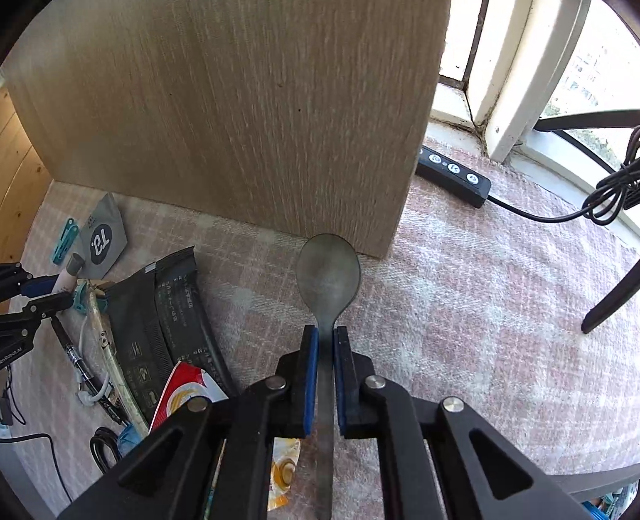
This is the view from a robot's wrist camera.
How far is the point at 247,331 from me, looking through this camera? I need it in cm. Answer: around 12 centimeters
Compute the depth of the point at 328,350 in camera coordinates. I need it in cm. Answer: around 10 centimeters
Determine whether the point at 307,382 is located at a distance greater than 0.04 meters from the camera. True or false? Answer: true
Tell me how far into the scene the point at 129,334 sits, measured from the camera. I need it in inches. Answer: around 5 inches
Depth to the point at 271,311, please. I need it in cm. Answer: around 12 centimeters
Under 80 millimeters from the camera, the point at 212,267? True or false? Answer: false
